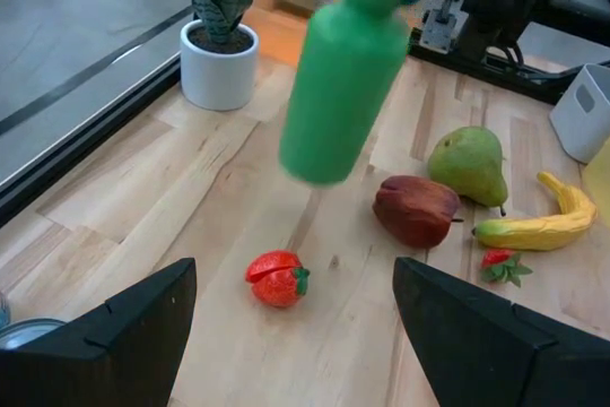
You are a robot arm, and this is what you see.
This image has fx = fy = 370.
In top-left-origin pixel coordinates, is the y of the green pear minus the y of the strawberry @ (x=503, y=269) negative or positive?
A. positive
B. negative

B. negative

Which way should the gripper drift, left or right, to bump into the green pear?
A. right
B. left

A. right

